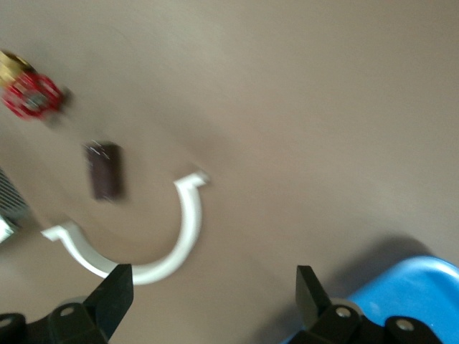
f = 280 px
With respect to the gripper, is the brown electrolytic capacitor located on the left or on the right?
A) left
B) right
A)
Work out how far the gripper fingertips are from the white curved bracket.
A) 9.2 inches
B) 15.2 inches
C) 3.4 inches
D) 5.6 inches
A)
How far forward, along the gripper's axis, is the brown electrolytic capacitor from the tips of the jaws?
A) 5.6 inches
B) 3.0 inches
A)
